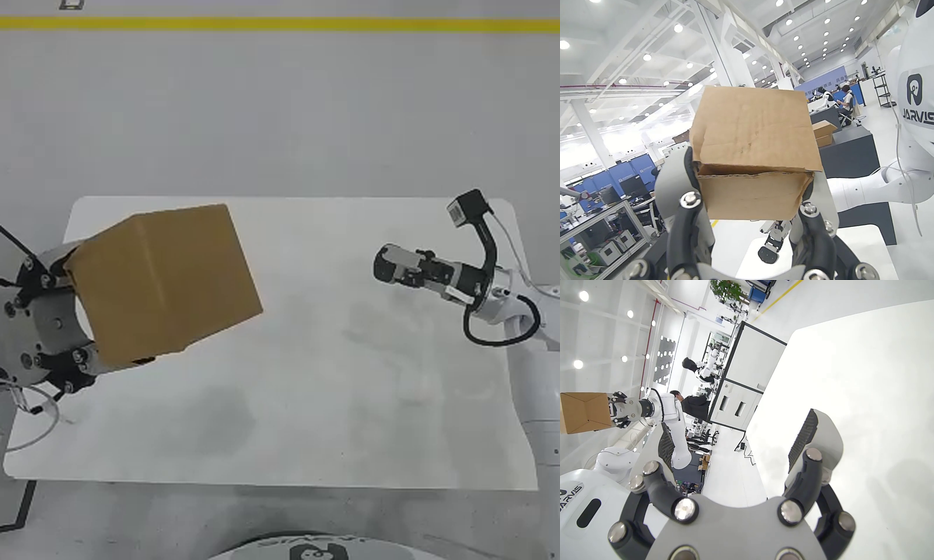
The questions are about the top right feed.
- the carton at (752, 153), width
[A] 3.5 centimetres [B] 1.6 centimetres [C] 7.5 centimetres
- [C]
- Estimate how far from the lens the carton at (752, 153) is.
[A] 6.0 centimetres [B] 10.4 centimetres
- [B]
